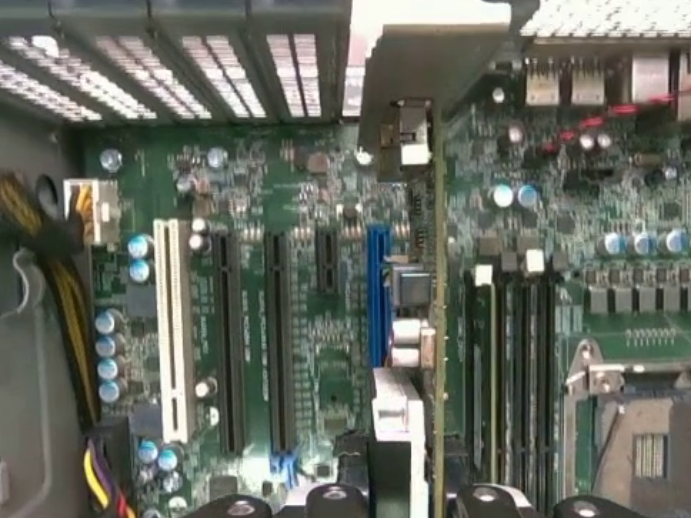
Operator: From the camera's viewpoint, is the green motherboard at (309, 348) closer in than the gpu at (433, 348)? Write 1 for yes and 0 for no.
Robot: 0
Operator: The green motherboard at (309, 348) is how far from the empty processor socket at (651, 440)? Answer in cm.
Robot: about 15.3 cm
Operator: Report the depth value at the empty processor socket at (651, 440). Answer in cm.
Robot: about 23.3 cm
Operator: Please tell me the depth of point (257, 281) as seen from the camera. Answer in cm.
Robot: about 23.0 cm
